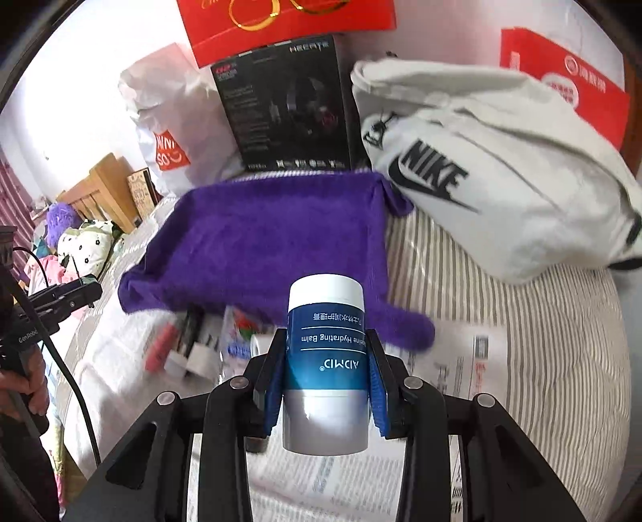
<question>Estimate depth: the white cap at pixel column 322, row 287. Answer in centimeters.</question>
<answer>10.2 centimeters.</answer>
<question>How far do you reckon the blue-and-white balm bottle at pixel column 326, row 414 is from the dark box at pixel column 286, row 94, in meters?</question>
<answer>0.389 meters.</answer>
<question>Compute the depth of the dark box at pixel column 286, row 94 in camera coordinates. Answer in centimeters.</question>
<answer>29.6 centimeters.</answer>
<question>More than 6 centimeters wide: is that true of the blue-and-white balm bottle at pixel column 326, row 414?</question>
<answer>No.</answer>
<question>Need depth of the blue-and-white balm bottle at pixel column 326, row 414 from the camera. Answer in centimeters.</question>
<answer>7.8 centimeters.</answer>
